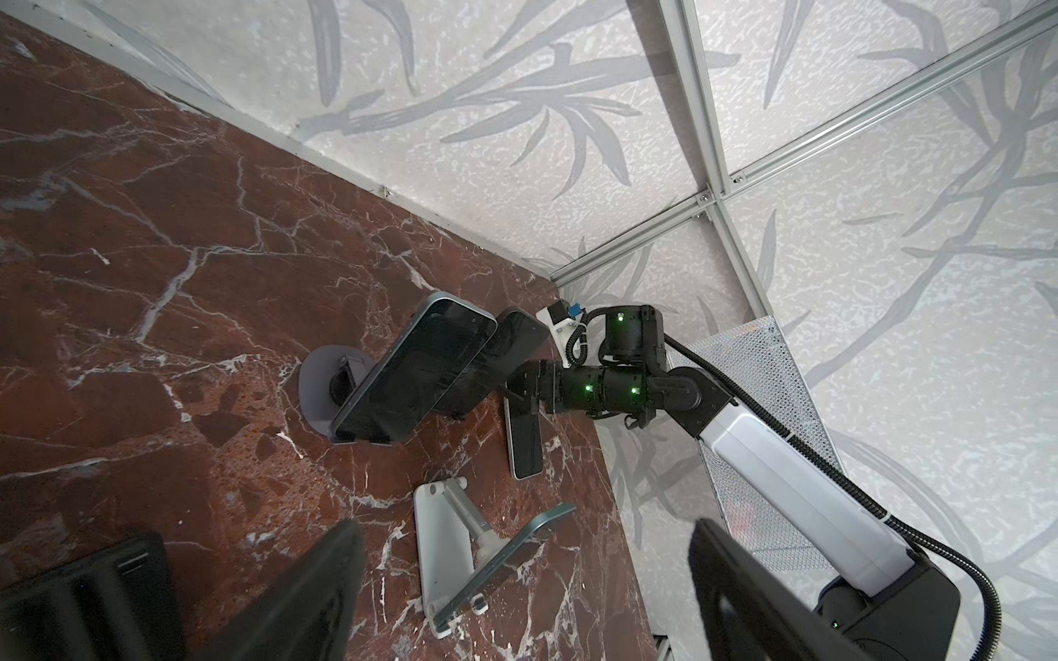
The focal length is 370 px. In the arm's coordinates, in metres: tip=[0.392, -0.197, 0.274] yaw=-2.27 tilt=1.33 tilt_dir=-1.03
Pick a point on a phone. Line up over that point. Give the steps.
Phone: at (449, 329)
Spot straight below the gripper: (162, 614)
Error right in the picture ≈ 0.057 m
Error up in the picture ≈ 0.163 m
Picture right, in the arm's axes = (cos(yaw), sin(yaw)) = (cos(-2.27), sin(-2.27)) = (-0.644, -0.765)
Picture up, in the arm's axes = (-sin(yaw), cos(yaw)) = (0.765, -0.644)
Move = error right * picture right + error up * picture up = 0.057 * (-0.644, -0.765) + 0.163 * (0.765, -0.644) = (0.088, -0.149) m
Goal = tip + move = (0.392, -0.197) + (0.088, -0.149) = (0.480, -0.346) m
Distance to move = sqrt(0.088^2 + (-0.149)^2) = 0.173 m
Already lined up (within 0.02 m)? 0.173 >= 0.02, so no
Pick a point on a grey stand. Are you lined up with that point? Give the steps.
Grey stand: at (328, 359)
Spot straight below the gripper: (162, 614)
Error right in the picture ≈ 0.034 m
Error up in the picture ≈ 0.184 m
Picture right, in the arm's axes = (cos(yaw), sin(yaw)) = (cos(-2.27), sin(-2.27)) = (-0.644, -0.765)
Picture up, in the arm's axes = (-sin(yaw), cos(yaw)) = (0.765, -0.644)
Move = error right * picture right + error up * picture up = 0.034 * (-0.644, -0.765) + 0.184 * (0.765, -0.644) = (0.119, -0.145) m
Goal = tip + move = (0.392, -0.197) + (0.119, -0.145) = (0.511, -0.342) m
Distance to move = sqrt(0.119^2 + (-0.145)^2) = 0.188 m
Lined up (within 0.02 m)? 0.188 >= 0.02, so no
